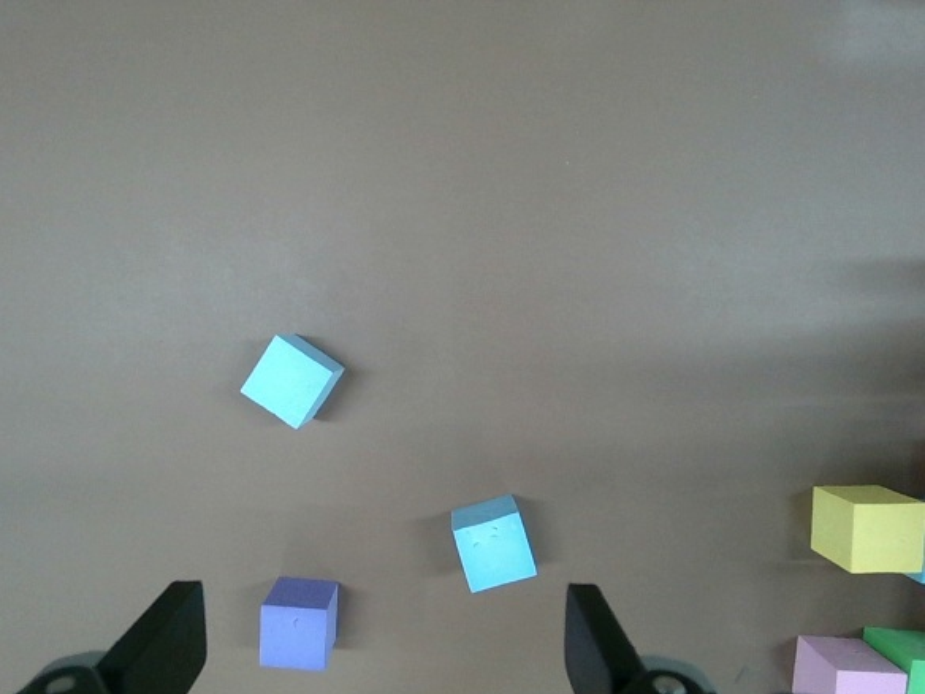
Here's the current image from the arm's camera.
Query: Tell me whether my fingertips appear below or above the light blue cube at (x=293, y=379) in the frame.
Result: The fingertips appear below the light blue cube at (x=293, y=379) in the frame.
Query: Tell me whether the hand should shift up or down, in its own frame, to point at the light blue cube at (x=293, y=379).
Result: Move up.
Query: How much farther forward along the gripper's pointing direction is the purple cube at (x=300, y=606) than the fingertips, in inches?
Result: I'd say 14.8in.
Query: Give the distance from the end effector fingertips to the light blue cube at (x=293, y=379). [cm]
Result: I estimate 38.2cm.
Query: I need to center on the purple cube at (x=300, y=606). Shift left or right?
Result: I'm going with left.
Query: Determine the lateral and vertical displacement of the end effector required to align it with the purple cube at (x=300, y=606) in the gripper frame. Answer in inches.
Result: The gripper should go 4.0in to the left and 6.7in down.
